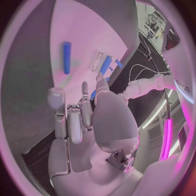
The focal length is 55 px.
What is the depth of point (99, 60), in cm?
14.9
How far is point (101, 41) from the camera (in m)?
0.113
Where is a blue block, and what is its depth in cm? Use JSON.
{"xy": [105, 64], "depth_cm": 16.8}
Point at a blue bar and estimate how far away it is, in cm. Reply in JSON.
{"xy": [66, 57], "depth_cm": 7.3}
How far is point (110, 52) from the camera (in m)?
0.180
